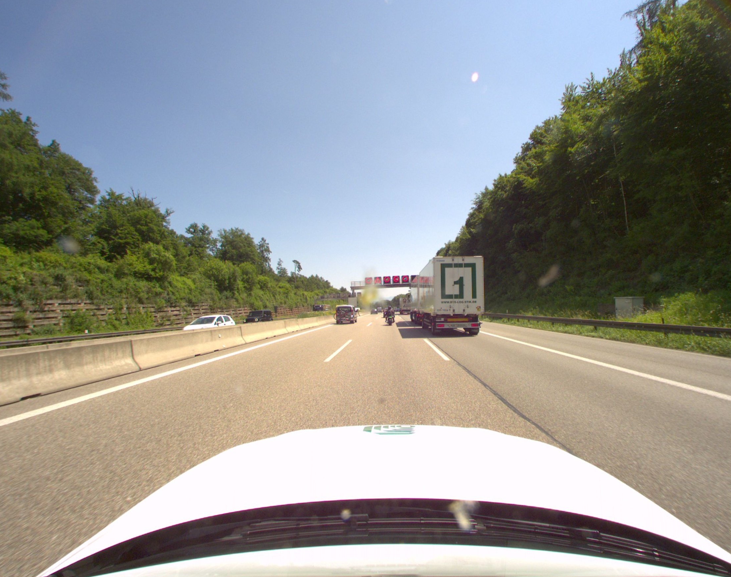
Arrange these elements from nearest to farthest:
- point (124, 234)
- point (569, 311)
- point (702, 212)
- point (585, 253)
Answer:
point (569, 311), point (702, 212), point (585, 253), point (124, 234)

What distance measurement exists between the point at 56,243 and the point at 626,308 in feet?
222

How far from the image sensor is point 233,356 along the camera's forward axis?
10.3 meters

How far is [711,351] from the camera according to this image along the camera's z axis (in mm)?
8667

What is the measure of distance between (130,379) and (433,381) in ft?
21.6

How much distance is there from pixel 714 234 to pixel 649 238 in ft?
18.5

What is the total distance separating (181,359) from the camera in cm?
1004

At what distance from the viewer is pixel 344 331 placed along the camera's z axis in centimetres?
2055

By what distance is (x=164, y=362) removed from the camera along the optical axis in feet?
30.5

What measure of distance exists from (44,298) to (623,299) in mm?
43182

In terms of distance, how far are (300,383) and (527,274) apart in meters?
40.6

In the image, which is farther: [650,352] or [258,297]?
[258,297]

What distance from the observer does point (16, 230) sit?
1815 inches

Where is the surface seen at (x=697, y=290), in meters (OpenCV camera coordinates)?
(15.83, 0.08, 14.29)

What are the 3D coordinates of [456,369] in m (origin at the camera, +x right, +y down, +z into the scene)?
(2.13, 1.88, 7.30)

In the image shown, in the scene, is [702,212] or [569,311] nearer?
[569,311]

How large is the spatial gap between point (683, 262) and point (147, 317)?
50.5 m

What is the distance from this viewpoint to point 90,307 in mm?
33594

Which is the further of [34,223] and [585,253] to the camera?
[34,223]

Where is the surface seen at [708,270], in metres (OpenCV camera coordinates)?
(16.79, -0.84, 14.70)

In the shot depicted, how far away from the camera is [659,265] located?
65.2ft

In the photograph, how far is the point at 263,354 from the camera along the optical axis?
10.5m

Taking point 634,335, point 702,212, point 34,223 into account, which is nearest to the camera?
point 634,335
